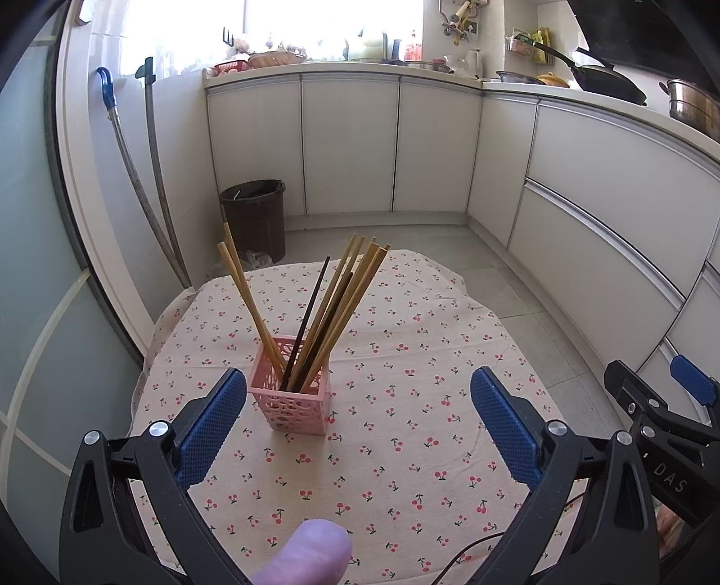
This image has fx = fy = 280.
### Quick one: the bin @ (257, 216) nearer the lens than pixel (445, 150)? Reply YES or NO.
YES

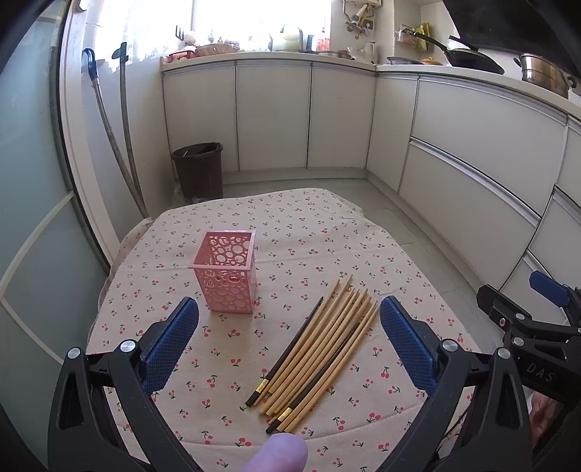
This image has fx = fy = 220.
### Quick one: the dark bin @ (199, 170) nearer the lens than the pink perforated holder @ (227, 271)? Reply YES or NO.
NO

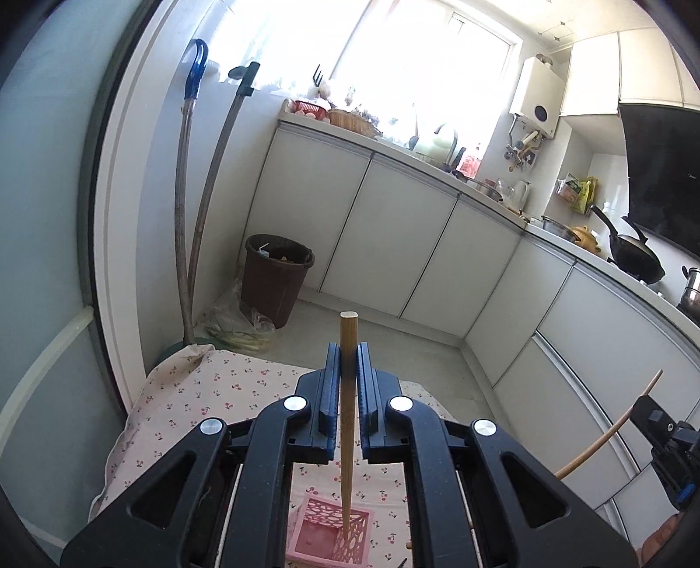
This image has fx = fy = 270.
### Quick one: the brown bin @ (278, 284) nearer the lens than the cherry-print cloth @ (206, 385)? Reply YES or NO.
NO

